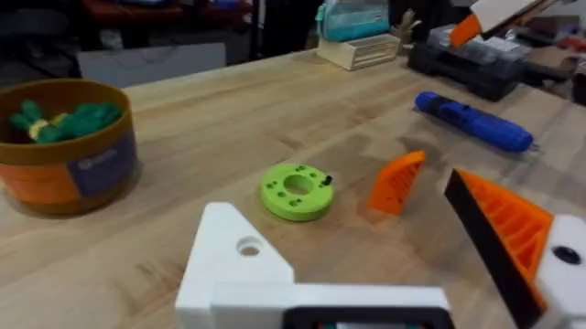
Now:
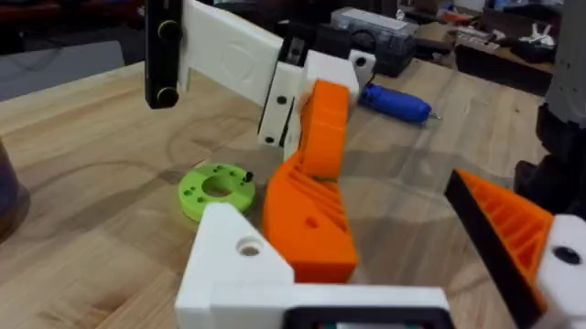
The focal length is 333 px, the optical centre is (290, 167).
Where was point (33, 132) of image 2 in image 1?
[150, 115]
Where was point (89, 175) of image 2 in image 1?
[189, 157]
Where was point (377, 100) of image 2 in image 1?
[471, 123]
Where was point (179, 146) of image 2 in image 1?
[267, 143]
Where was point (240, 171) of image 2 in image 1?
[320, 174]
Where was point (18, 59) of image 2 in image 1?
[142, 53]
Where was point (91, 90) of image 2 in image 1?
[199, 85]
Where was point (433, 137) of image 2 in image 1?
[531, 171]
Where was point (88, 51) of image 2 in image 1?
[197, 50]
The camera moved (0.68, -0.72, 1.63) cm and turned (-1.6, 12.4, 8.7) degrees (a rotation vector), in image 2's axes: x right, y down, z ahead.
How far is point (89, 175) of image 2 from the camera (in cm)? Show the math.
In image 1: (189, 157)
Lens distortion: small
Corrected for the turn = (189, 157) rotated by (1.6, -12.4, -8.7) degrees = (102, 169)
Shift in x = 102 - 89 = 13 px
Pixels from centre = 102 - 290 = -188 px
Depth = (focal length · move right - pixels from centre · move ahead) / shift = (333 · 0.68 - (-188) · 1.63) / 13 = (226.44 - (-306.44)) / 13 = 532.88 / 13 = 41.0 cm
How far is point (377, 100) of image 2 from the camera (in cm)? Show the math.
In image 1: (471, 123)
Lens distortion: small
Corrected for the turn = (471, 123) rotated by (1.6, -12.4, -8.7) degrees = (379, 98)
Shift in x = 379 - 377 = 2 px, too small to triangulate
Depth ≈ 61.7 cm
